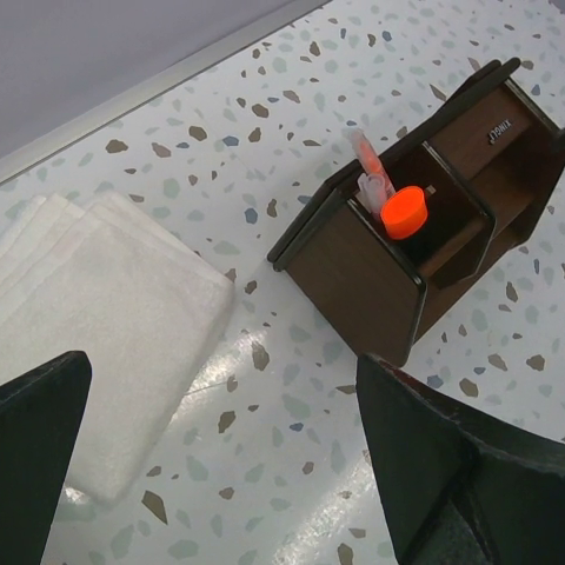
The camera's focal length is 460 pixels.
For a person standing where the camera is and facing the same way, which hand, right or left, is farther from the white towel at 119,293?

Right.

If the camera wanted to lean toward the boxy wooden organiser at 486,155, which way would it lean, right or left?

Right.

